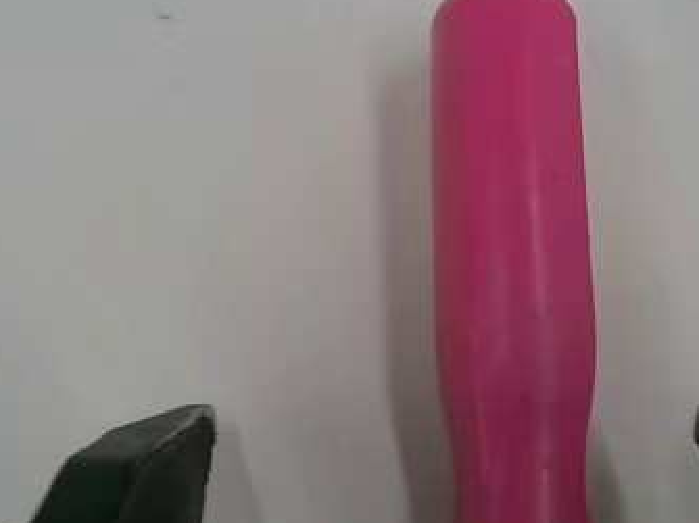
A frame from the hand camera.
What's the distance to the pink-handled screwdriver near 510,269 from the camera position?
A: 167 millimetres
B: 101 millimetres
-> B
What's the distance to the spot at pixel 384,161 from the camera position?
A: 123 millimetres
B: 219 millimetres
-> A
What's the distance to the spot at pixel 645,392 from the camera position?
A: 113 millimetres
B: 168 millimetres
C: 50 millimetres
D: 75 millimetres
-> A
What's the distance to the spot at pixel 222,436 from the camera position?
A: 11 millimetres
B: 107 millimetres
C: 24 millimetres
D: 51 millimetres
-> B
